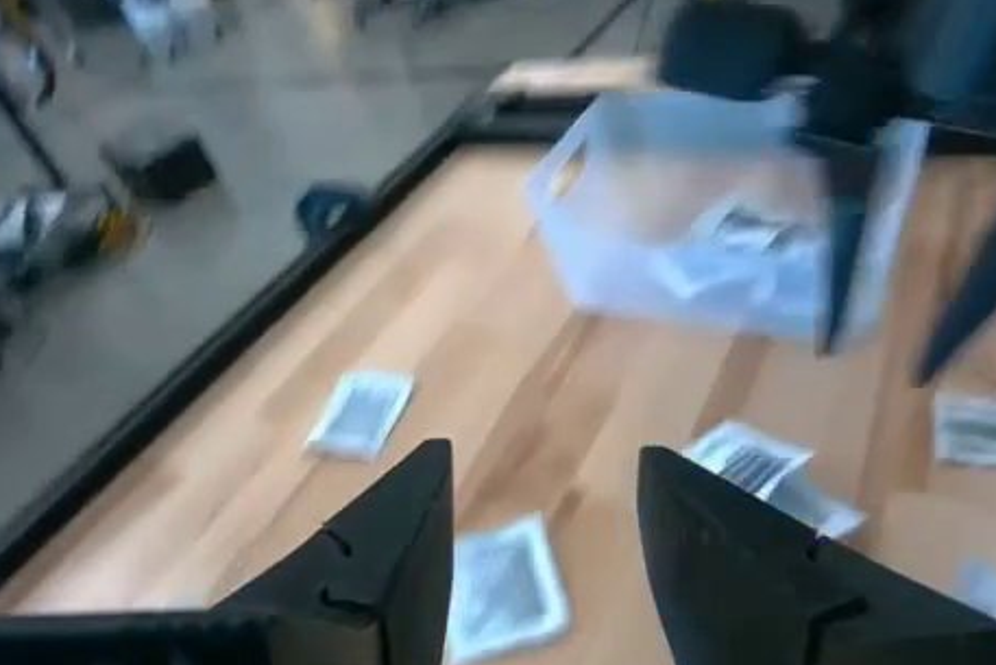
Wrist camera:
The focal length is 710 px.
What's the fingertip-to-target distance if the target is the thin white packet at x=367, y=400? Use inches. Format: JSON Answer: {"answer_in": 12.9}
